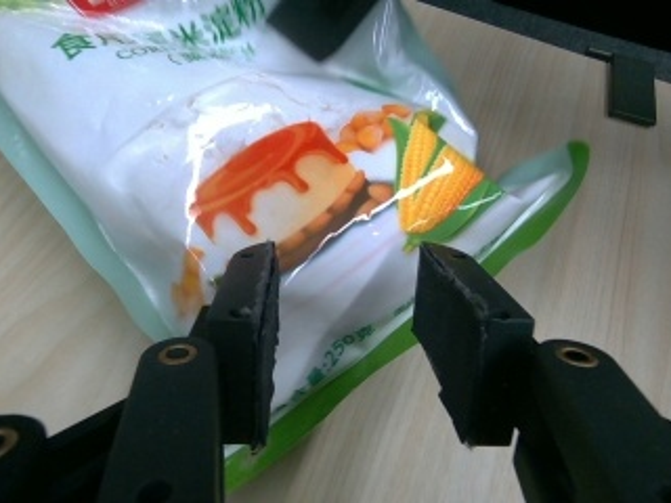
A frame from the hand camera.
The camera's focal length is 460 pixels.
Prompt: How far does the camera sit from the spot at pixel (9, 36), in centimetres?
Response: 12.8 cm

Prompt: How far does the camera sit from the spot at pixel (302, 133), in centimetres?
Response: 11.8 cm

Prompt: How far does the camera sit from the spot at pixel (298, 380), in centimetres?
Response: 10.0 cm

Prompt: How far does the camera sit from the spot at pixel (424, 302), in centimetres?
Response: 9.4 cm

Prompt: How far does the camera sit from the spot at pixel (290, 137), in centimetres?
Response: 11.7 cm

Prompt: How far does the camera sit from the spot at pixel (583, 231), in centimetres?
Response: 18.7 cm

